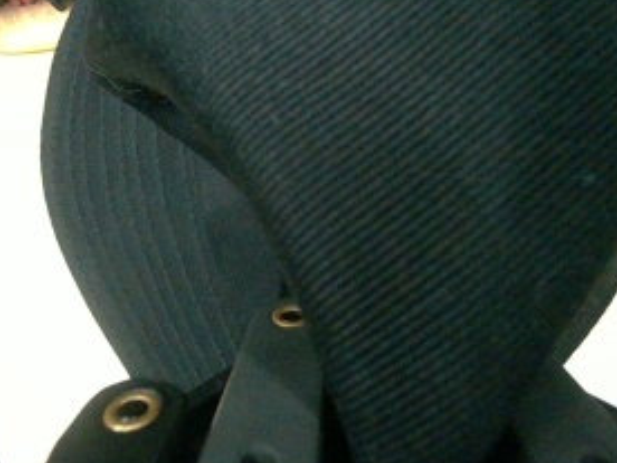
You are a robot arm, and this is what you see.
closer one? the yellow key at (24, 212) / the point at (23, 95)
No yellow key visible
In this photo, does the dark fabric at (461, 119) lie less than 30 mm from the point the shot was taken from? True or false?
False
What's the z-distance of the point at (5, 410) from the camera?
About 345 mm
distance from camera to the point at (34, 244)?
About 379 mm
